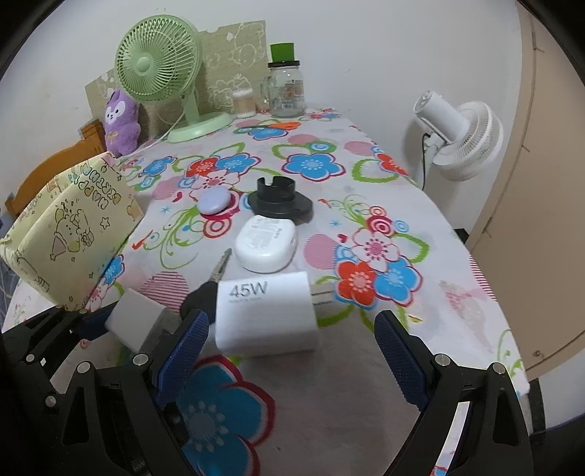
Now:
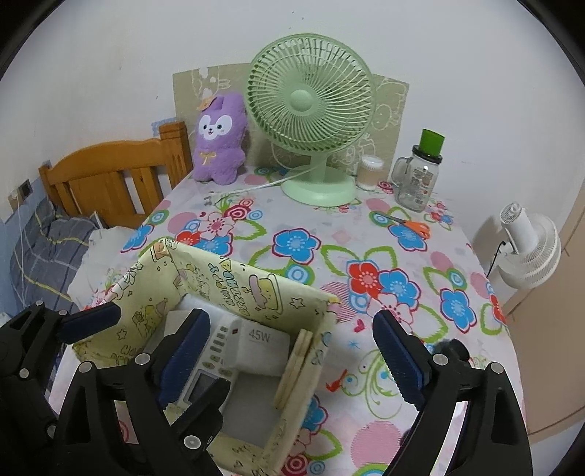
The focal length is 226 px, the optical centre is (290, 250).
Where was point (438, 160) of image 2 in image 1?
[295, 63]
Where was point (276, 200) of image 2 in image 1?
[158, 148]
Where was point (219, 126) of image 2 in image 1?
[117, 111]
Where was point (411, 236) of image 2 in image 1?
[272, 131]
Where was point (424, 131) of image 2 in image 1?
[272, 46]
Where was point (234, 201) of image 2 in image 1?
[129, 160]
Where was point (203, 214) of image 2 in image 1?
hidden
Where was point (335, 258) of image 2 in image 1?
[183, 163]
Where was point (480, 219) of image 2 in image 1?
[399, 124]
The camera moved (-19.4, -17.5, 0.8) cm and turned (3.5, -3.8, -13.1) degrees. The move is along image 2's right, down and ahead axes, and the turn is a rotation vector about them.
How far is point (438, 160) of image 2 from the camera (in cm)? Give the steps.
Match in image 1: (295, 63)
Lens distortion: too large to triangulate
Depth by eye ≈ 36.9 cm
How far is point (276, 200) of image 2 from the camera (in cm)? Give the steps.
Match in image 1: (158, 148)
Lens distortion: too large to triangulate
Depth by eye ≈ 45.6 cm
